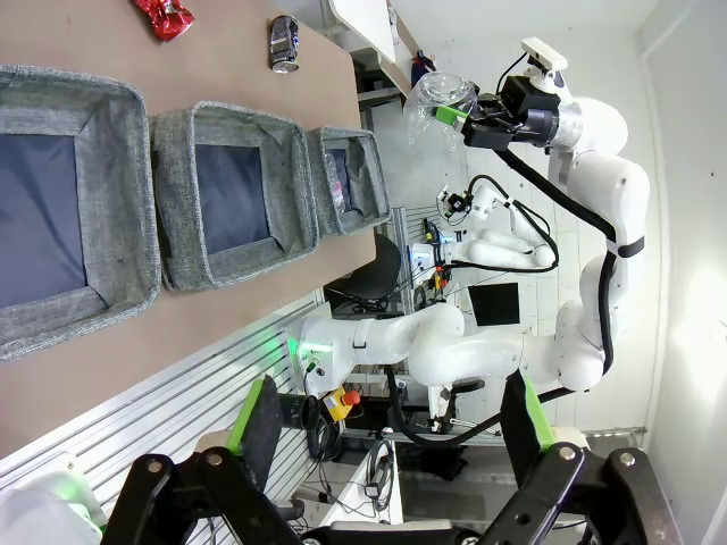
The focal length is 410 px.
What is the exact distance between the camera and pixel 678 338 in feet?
8.774

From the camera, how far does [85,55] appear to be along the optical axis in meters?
0.337

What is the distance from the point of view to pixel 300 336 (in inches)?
40.02

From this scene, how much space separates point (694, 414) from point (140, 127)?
350.2 centimetres

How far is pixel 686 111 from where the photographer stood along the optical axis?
208.0cm

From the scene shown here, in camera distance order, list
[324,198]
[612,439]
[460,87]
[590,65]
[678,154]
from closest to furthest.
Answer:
[460,87]
[324,198]
[678,154]
[590,65]
[612,439]

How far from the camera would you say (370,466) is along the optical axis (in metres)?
1.132

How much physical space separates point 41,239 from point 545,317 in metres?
3.697

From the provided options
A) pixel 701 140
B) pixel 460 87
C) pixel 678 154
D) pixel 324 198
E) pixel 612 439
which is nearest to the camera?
pixel 460 87

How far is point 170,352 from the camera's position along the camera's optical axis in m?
0.471

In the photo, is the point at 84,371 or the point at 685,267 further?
the point at 685,267

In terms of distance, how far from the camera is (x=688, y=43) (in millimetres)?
1751

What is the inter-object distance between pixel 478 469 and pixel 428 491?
511 millimetres

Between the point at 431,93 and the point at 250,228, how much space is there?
346mm

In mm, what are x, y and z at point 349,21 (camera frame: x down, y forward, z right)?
(-772, 1070, -60)

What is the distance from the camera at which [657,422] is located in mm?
3088

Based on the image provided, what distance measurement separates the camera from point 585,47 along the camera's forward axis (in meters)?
2.742

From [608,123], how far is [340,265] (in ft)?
2.086

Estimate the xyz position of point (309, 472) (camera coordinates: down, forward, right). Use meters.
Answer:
(0.528, 1.025, -0.162)

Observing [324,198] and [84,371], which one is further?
[324,198]

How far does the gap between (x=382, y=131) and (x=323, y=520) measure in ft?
10.987

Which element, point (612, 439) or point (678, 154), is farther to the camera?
point (612, 439)

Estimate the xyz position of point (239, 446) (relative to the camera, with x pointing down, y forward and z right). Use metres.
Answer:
(0.046, 0.102, -0.035)
